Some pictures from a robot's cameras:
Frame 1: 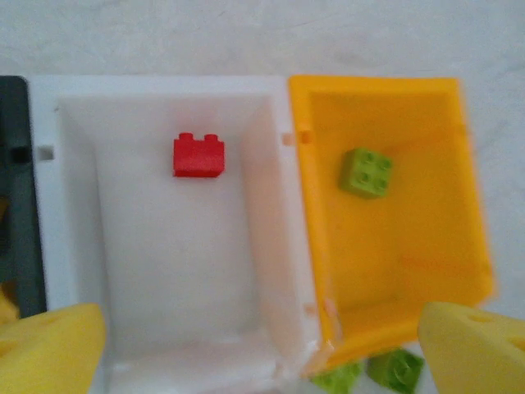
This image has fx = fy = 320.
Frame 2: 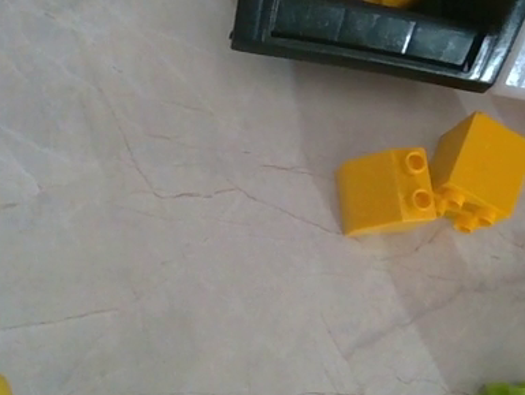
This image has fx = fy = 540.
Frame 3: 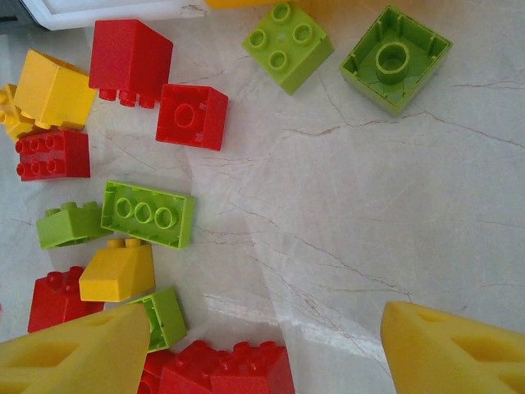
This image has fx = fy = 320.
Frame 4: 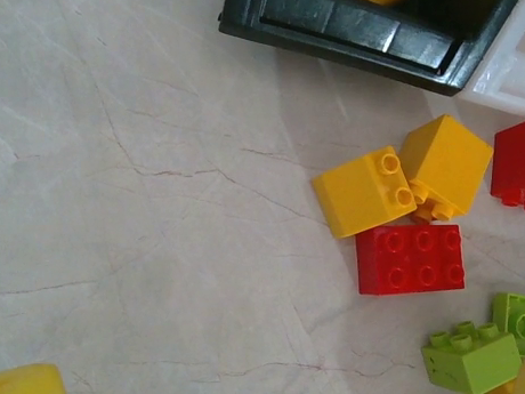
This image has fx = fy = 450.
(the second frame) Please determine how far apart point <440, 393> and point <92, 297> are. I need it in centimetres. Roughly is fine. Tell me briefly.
The straight-line distance between point <440, 393> and point <92, 297> is 15 centimetres.
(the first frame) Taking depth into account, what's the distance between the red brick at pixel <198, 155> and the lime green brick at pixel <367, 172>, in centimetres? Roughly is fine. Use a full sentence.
The segment joining the red brick at pixel <198, 155> and the lime green brick at pixel <367, 172> has a length of 13 centimetres.
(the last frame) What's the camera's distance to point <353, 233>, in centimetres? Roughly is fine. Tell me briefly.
Point <353, 233> appears at a camera distance of 20 centimetres.
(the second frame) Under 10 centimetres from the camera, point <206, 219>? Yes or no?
No
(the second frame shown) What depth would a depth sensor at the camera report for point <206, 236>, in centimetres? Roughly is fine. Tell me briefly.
Measured from the camera, point <206, 236> is 23 centimetres away.
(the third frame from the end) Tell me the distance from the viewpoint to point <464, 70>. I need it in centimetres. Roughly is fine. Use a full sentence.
Seen from the camera, point <464, 70> lies at a depth of 24 centimetres.
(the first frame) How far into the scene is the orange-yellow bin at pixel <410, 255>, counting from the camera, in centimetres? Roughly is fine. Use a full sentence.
Along the camera's viewing axis, the orange-yellow bin at pixel <410, 255> is 25 centimetres out.
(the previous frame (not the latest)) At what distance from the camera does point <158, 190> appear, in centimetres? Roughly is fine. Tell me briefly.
The scene depth at point <158, 190> is 19 centimetres.
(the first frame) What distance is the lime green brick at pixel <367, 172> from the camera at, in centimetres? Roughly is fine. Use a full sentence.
Along the camera's viewing axis, the lime green brick at pixel <367, 172> is 24 centimetres out.
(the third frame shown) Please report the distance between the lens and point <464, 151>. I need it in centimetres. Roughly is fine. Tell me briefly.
The picture puts point <464, 151> at a depth of 14 centimetres.
